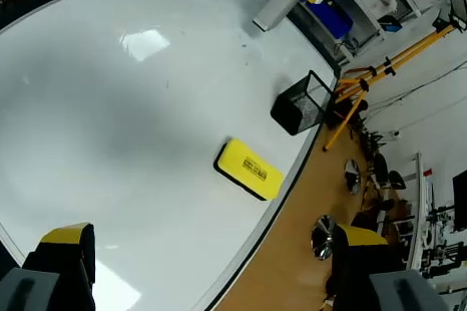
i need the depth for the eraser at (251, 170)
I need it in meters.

0.307 meters

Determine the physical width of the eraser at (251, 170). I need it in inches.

2.1 inches

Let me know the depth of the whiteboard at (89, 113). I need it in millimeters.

252 millimeters

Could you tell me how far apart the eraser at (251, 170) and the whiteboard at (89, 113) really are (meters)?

0.245 meters

